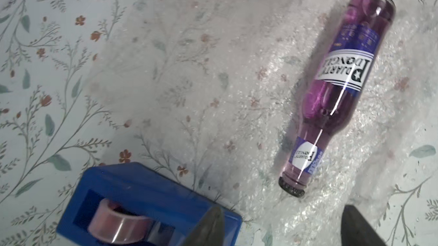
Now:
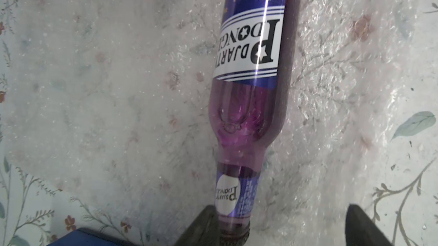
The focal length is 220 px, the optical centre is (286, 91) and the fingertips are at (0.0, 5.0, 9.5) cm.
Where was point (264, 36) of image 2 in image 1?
[361, 67]
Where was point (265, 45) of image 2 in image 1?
[360, 72]
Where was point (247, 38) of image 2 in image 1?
[351, 64]
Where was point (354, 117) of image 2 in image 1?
[387, 136]
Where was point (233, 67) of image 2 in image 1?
[339, 77]
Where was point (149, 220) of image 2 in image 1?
[206, 170]
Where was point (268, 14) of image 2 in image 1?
[366, 56]
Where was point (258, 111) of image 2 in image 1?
[344, 107]
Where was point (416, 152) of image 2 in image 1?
[421, 169]
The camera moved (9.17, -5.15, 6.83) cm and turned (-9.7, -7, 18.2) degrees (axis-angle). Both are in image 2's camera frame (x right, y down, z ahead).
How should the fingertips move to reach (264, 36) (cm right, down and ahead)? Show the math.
Same point in image 1: (361, 67)
Lens distortion: small
Without the rotation = (361, 67) rotated by (9.7, 7, -18.2) degrees = (377, -3)
Disparity in x = 377 − 264 = 113 px
Pixels from centre = 377 − 286 = 91 px
Depth = (focal length × move right − pixels from centre × move ahead) ÷ disparity = (220 × 9.17 − 91 × 6.83) ÷ 113 = (2017.4 − 621.53) ÷ 113 = 1395.87 ÷ 113 = 12.4 cm
Right of the camera ≈ -1.2 cm
Down from the camera ≈ -2.9 cm
From the fingertips = (right, down, depth) − fingertips = (-1.2, -2.9, 12.4) − (0.0, 5.0, 9.5) = (-1.2, -7.9, 2.9) cm
Is that point where the fingertips would close? no
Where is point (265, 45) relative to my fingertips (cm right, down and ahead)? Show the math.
Same point in image 1: (360, 72)
Lens distortion: small
Without the rotation = (360, 72) rotated by (9.7, 7, -18.2) degrees = (378, 3)
Disparity in x = 378 − 265 = 113 px
Pixels from centre = 378 − 286 = 92 px
Depth = (focal length × move right − pixels from centre × move ahead) ÷ disparity = (220 × 9.17 − 92 × 6.83) ÷ 113 = (2017.4 − 628.36) ÷ 113 = 1389.04 ÷ 113 = 12.3 cm
Right of the camera = (x − centre x) × depth ÷ focal length = (265 − 286) × 12.3 ÷ 220 = -1.2 cm
Down from the camera = (y − centre y) × depth ÷ focal length = (45 − 91) × 12.3 ÷ 220 = -2.6 cm
From the fingertips = (right, down, depth) − fingertips = (-1.2, -2.6, 12.3) − (0.0, 5.0, 9.5) = (-1.2, -7.6, 2.8) cm
Is that point where the fingertips would close? no
